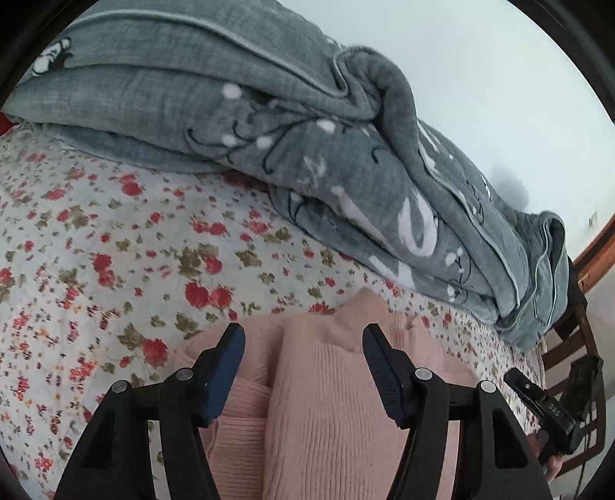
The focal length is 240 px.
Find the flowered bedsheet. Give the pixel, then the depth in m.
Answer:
(115, 277), 0.145 m

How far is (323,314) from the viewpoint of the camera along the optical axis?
0.763ft

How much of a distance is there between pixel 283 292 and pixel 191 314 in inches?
3.56

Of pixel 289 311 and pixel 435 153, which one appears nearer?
pixel 289 311

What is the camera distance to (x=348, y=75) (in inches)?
8.25

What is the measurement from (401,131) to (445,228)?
0.485 ft

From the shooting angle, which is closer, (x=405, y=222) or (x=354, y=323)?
(x=354, y=323)

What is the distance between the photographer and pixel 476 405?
5.5 centimetres

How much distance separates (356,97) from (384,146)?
0.224ft

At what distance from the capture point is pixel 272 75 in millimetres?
173

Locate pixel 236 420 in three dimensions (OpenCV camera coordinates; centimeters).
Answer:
(-4.0, 9.2, 11.6)

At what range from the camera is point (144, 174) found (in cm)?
21.3

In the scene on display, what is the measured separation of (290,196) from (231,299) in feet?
0.467

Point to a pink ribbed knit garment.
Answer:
[319, 392]

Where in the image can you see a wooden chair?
[577, 346]

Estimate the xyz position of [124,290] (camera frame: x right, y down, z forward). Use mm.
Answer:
(-138, 18, 144)

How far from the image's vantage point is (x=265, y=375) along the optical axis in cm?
15.1

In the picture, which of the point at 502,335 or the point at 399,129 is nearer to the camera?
the point at 399,129

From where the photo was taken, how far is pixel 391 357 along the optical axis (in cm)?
8.4

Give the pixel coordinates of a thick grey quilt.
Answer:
(308,146)

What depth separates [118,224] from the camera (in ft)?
0.554
